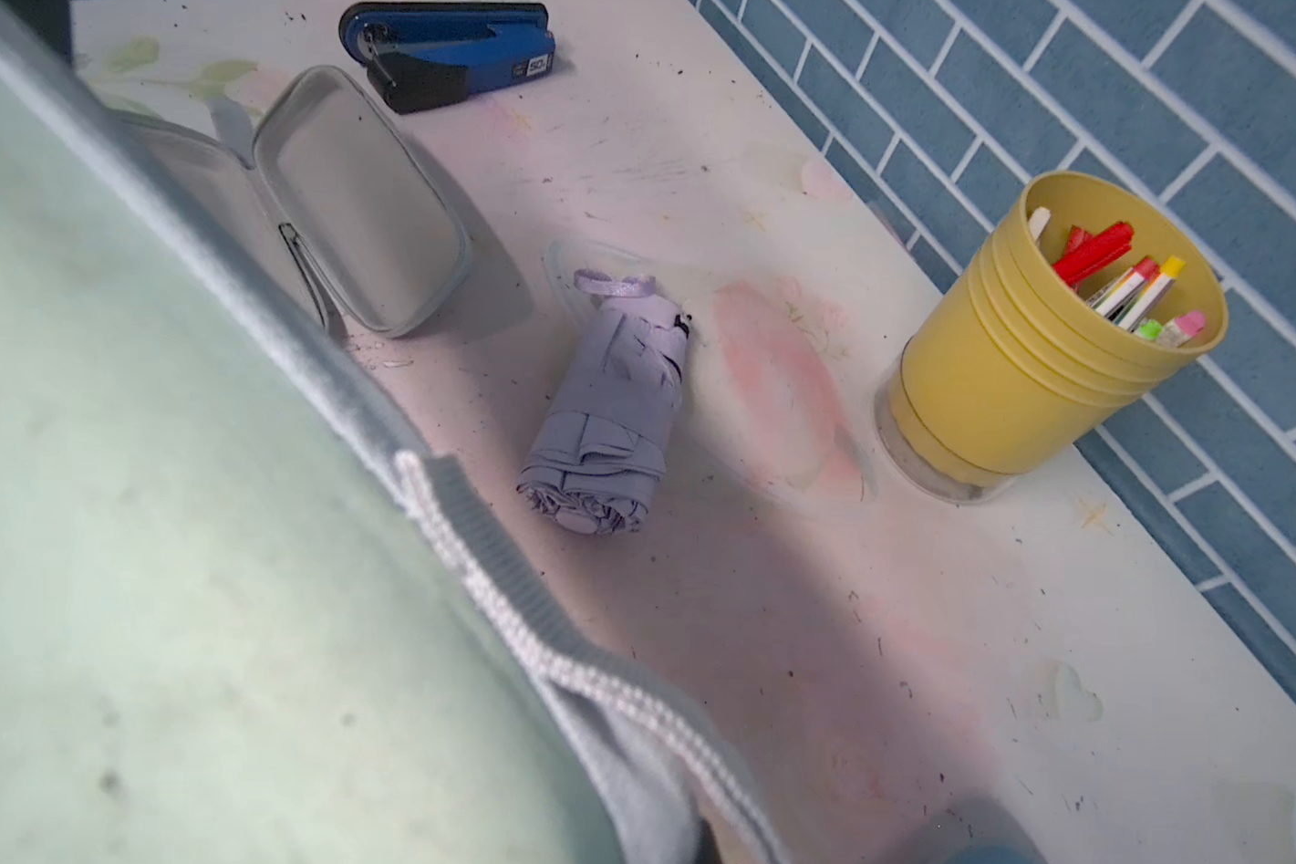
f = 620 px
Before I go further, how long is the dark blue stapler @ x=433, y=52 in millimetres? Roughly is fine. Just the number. 152
